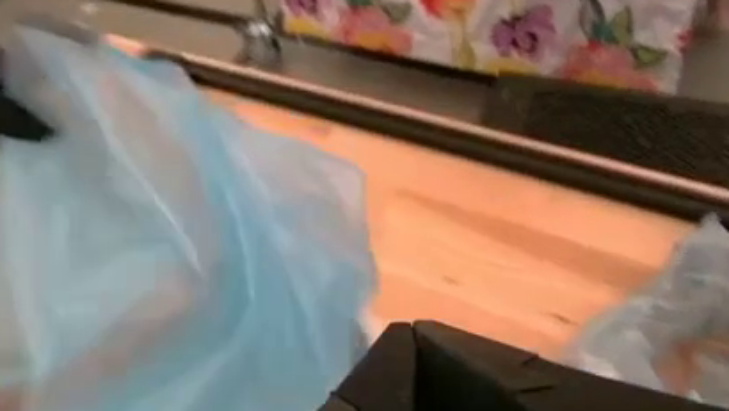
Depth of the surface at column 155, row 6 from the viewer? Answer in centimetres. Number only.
240.2

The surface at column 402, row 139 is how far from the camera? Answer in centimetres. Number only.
59.9

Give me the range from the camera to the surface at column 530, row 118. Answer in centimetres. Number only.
91.5

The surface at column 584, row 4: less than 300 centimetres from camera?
Yes.

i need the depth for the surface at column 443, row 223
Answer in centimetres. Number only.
52.9

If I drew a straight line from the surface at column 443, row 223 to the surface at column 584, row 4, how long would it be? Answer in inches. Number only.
37.6

